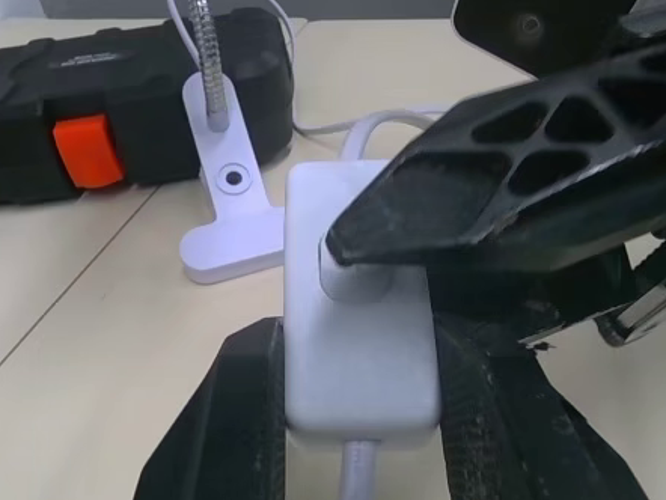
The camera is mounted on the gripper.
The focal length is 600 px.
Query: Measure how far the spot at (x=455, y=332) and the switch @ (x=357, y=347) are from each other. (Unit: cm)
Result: 1.4
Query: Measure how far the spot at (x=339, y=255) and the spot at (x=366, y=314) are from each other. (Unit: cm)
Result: 1.3
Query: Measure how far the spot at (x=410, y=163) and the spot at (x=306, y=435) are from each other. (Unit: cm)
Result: 4.1
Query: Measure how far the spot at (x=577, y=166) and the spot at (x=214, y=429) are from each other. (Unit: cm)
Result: 5.4
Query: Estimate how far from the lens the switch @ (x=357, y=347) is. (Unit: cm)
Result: 8.6
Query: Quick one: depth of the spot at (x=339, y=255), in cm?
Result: 7.9
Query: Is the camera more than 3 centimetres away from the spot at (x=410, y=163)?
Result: Yes
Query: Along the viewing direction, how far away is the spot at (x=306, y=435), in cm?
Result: 8.4
